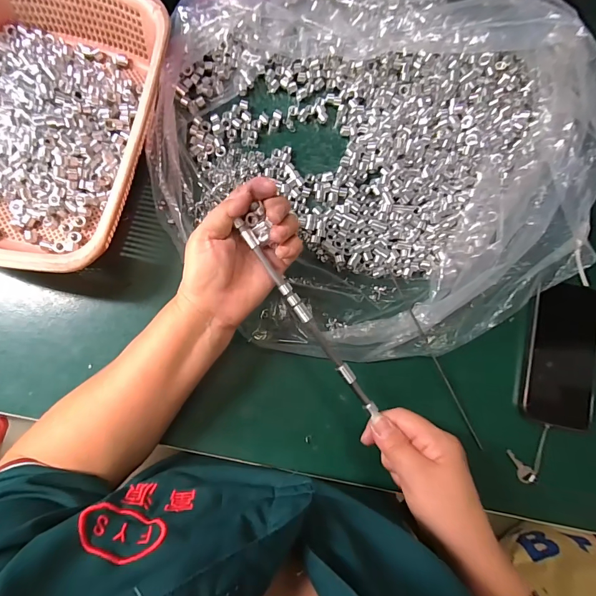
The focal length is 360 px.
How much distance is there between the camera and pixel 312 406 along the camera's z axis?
390 millimetres

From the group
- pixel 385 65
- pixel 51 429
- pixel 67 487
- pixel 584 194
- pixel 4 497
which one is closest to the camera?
pixel 4 497

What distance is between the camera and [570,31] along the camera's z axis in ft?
1.060

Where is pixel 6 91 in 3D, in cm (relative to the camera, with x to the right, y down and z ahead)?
(-28.8, -20.3, 32.6)

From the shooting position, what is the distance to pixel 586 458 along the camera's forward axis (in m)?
0.592

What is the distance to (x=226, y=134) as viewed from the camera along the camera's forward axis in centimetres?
40.4

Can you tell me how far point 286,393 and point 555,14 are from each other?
0.409m

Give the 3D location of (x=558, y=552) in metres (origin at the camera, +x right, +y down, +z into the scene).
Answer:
(0.636, 0.632, 0.974)

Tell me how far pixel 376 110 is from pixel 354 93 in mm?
32

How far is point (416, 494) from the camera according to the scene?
29.8 cm

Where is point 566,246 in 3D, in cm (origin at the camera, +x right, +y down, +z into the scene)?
(27.7, -5.4, 41.5)

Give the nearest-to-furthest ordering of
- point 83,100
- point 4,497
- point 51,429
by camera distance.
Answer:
1. point 4,497
2. point 51,429
3. point 83,100

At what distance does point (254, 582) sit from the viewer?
17.1 cm

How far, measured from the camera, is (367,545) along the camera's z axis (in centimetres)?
23.0

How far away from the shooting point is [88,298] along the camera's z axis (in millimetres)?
358

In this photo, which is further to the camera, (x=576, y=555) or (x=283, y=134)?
(x=576, y=555)

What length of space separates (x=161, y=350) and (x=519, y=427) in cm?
39.2

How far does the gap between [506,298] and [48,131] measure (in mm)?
499

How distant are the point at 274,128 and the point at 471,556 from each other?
17.36 inches

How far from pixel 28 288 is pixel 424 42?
515mm

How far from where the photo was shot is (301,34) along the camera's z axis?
41.9cm

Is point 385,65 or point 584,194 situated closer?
point 584,194

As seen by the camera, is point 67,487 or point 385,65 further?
point 385,65
